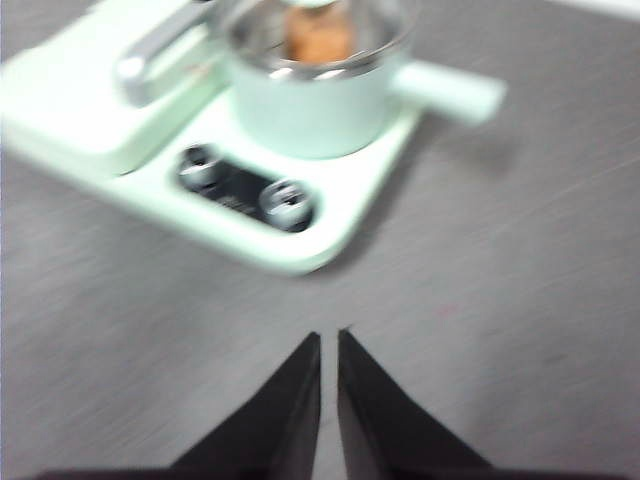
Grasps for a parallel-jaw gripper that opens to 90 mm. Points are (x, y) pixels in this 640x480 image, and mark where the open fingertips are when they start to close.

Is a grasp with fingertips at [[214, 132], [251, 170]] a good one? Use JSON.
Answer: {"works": false, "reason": "misses"}

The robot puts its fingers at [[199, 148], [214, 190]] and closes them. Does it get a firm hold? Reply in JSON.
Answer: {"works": true}

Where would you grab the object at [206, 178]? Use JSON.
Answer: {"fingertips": [[170, 152], [235, 188]]}

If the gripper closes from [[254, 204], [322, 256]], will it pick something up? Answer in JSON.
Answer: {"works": false, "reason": "slips"}

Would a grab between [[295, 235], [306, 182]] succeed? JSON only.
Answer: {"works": true}

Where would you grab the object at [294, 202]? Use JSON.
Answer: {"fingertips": [[255, 208], [324, 203]]}

